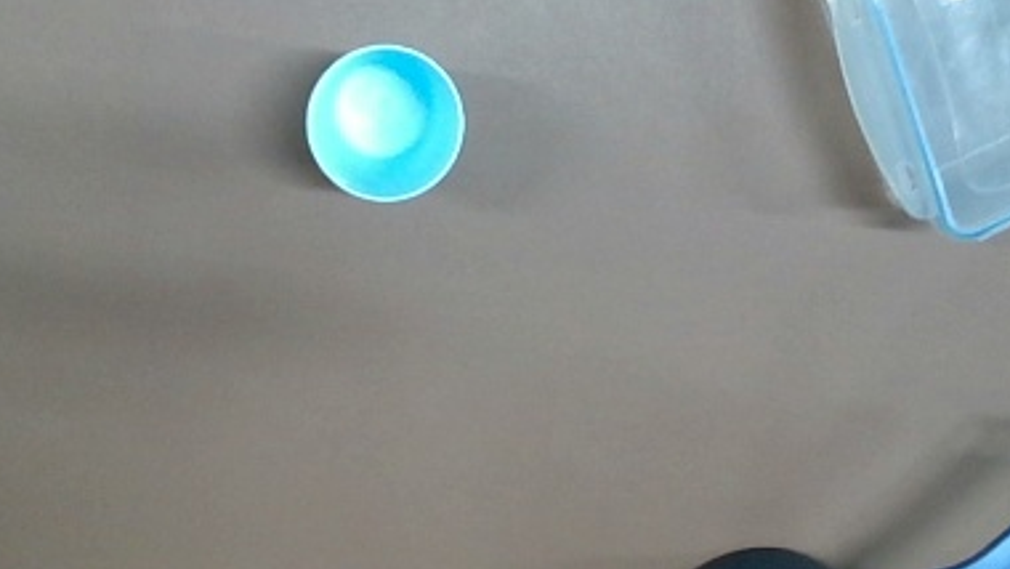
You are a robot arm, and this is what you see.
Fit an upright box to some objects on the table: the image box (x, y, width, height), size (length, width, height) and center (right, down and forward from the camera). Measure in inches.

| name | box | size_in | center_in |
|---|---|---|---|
| blue cup | [306, 45, 159, 157] | [3.2, 3.1, 2.0] | [-2.6, -3.5, 21.9] |

